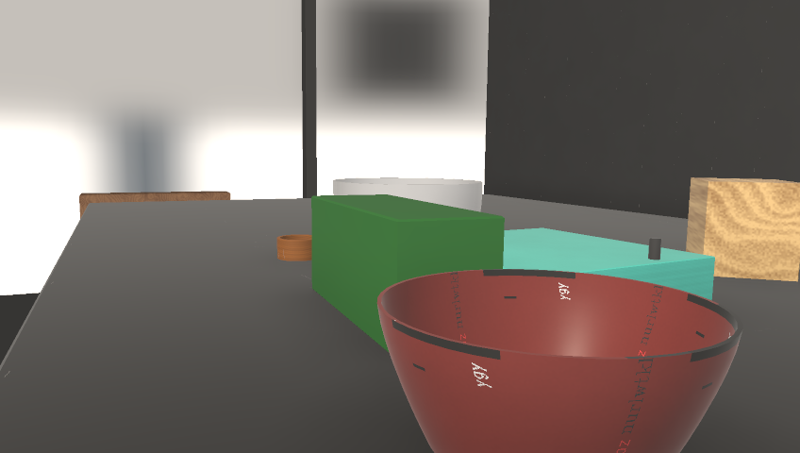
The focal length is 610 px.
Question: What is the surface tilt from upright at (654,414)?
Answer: roughly 19°

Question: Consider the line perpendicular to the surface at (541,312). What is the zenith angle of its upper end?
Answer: roughly 71°

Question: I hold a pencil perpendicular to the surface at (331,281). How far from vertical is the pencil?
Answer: roughly 90°

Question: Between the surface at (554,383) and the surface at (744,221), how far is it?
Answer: roughly 0.32 m

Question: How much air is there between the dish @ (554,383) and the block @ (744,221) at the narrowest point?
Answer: roughly 0.23 m

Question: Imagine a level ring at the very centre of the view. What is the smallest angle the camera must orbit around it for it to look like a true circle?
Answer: roughly 83°

